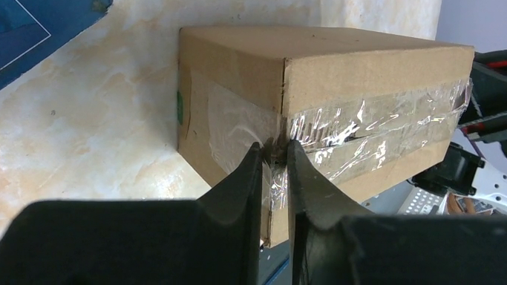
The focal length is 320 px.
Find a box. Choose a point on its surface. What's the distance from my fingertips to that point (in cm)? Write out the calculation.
Where the fingertips would meet: at (276, 148), depth ≈ 14.9 cm
Box: at (355, 91), depth ≈ 16.3 cm
Ahead = object depth - fingertip depth = 16.3 - 14.9 = 1.4 cm
Right of the fingertips ≈ 4.0 cm
Down from the fingertips ≈ -2.7 cm
Total distance = sqrt(ahead^2 + right^2 + down^2) = sqrt(1.4^2 + 4.0^2 + (-2.7)^2) = 5.0 cm
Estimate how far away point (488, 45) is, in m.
0.680
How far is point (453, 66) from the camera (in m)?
0.224
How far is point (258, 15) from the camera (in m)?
0.270
